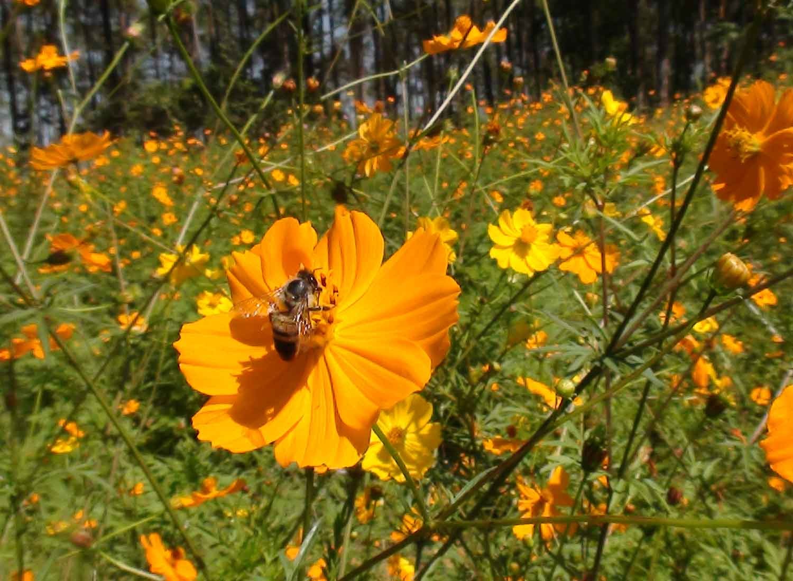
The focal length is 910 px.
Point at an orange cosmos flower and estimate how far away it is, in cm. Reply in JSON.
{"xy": [336, 351], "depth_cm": 16.1}
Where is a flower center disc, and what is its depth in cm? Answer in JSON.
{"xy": [325, 311], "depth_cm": 16.1}
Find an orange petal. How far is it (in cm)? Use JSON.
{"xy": [405, 312], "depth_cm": 14.8}
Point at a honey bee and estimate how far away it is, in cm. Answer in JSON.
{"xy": [287, 312], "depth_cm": 15.5}
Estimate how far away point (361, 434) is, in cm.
13.5
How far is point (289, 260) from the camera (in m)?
0.17
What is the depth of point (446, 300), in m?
0.14
